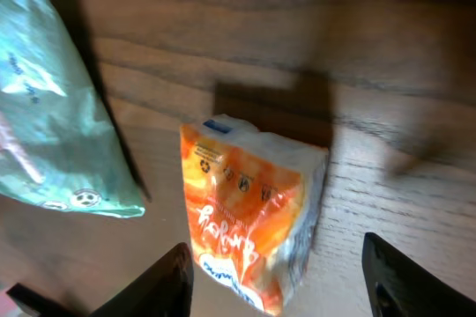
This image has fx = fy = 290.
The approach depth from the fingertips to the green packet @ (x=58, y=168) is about 4.7 cm.
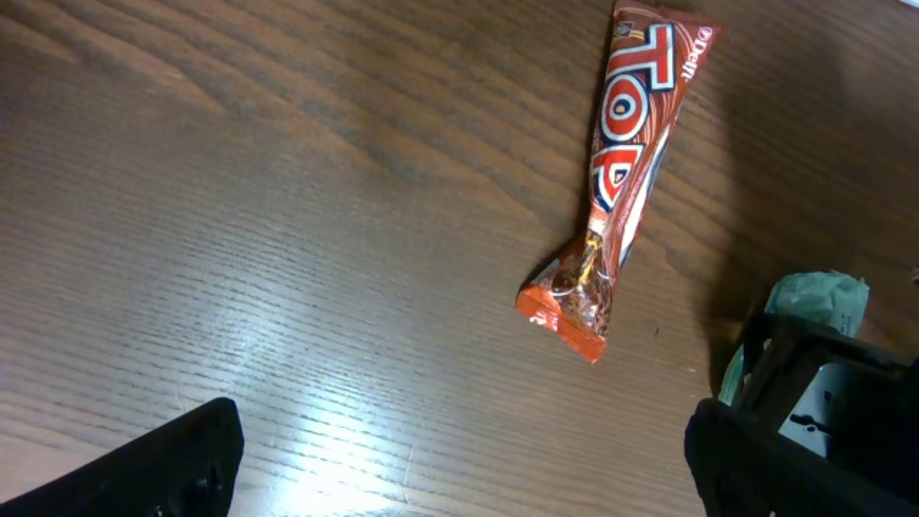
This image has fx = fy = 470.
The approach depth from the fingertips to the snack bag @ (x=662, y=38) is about 16.7 cm.
